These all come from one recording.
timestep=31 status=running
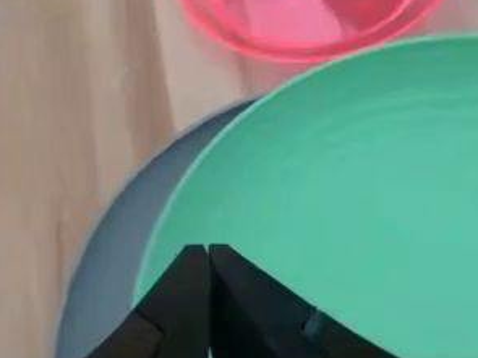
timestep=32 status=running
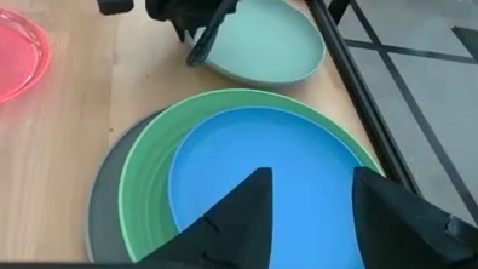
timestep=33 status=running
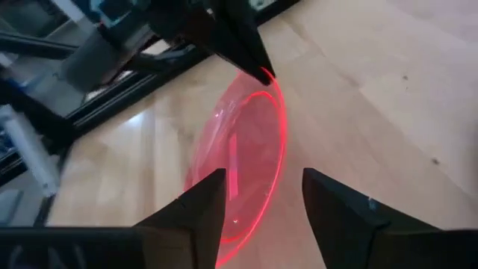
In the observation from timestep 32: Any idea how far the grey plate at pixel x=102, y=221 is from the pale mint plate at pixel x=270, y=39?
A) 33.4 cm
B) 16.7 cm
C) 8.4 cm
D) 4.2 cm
A
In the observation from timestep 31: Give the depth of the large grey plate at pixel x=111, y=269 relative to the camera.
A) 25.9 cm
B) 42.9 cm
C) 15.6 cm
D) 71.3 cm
A
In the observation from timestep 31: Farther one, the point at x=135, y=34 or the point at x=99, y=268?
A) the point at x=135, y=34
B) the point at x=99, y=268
A
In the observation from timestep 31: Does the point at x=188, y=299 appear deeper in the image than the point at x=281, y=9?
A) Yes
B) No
B
